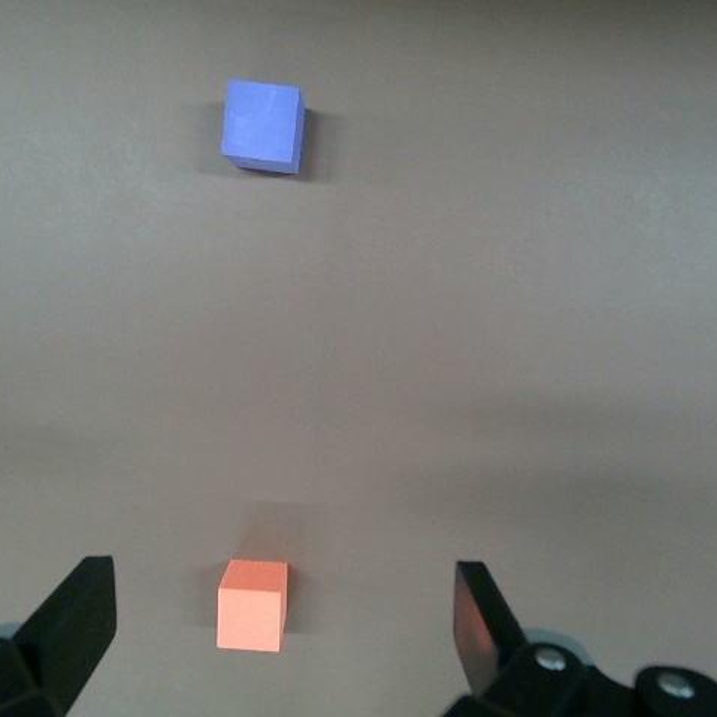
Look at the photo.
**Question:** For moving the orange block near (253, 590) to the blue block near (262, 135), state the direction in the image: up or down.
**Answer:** Up

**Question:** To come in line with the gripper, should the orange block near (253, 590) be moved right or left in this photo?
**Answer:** Right

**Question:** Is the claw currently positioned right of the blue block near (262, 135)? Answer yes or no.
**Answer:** Yes

